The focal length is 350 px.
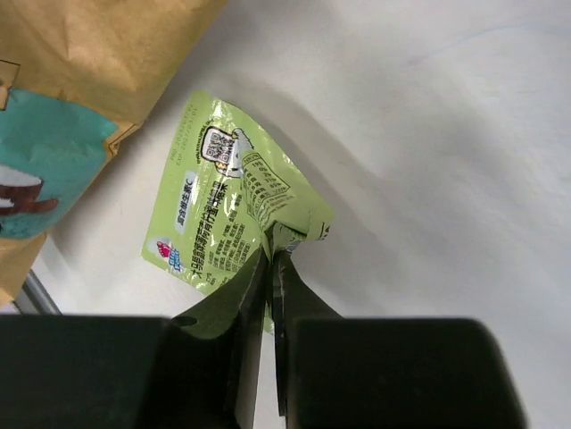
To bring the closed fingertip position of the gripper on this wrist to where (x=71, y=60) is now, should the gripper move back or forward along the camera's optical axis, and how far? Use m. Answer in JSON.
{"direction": "back", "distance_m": 0.018}

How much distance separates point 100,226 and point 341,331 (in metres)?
0.245

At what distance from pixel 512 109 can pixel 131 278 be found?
0.235 meters

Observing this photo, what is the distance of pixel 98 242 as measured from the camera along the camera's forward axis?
0.242 metres

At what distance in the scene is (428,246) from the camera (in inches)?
6.30

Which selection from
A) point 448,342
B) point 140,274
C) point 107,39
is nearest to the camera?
point 448,342

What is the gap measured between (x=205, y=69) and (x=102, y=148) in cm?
7.0

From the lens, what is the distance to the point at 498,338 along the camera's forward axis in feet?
0.512

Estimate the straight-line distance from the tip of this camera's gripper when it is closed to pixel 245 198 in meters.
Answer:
0.030

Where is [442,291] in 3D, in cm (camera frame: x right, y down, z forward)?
(7.3, 3.3, 16.2)

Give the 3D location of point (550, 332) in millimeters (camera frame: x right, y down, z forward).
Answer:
(113, 48, 148)

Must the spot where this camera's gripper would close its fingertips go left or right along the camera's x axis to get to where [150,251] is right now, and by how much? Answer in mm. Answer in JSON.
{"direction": "left", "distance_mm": 70}

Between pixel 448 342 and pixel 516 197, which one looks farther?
pixel 516 197

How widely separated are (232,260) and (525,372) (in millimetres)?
143

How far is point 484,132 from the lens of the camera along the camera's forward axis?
14.3cm

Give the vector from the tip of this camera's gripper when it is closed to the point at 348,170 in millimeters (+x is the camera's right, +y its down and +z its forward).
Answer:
(36, -40, 18)

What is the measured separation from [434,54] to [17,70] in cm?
16.6

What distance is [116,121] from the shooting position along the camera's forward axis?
17.6cm

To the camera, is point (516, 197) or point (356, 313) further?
point (356, 313)

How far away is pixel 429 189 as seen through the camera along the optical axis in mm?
155

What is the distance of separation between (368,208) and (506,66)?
79 millimetres

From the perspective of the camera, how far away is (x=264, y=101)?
0.578 ft

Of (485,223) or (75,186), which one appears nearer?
(485,223)

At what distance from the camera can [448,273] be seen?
0.522ft

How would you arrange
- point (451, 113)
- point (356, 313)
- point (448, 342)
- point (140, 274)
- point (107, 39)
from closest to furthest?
point (448, 342) → point (107, 39) → point (451, 113) → point (356, 313) → point (140, 274)

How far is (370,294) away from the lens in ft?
0.574

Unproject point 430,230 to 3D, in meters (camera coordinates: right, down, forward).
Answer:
(0.066, 0.005, 0.158)
